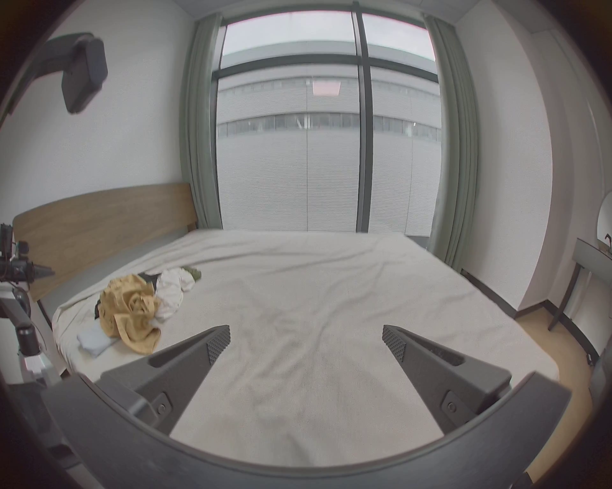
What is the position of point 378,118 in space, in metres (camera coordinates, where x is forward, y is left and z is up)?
(1.126, -0.628, 1.083)

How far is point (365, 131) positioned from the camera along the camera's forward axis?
114.5cm

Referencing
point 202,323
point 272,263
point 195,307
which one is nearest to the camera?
point 202,323

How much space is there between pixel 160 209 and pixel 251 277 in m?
1.055

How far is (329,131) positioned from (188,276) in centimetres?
150.4

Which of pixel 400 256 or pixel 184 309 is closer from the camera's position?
pixel 184 309

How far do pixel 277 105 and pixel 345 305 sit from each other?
1.674 meters

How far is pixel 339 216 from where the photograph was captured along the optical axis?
1.528 m

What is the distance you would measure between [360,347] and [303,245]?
30.03 inches

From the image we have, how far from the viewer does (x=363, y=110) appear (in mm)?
1116

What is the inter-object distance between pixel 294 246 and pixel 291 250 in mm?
61

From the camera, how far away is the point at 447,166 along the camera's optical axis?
1060 mm

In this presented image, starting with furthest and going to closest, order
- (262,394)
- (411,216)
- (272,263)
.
(411,216) → (272,263) → (262,394)

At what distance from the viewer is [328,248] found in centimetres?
101.2

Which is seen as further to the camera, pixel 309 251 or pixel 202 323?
pixel 309 251

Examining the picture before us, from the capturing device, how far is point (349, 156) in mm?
1346

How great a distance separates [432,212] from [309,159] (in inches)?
49.69

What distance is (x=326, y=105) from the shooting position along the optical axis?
3.918 feet

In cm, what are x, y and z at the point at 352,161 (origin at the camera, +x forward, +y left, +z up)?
(136.1, -42.2, 75.2)

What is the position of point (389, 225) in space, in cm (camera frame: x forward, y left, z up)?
(142.5, -77.7, 18.7)

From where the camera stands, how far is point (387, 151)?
121.4 cm

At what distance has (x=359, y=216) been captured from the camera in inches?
57.52

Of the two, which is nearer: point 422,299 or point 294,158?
point 422,299
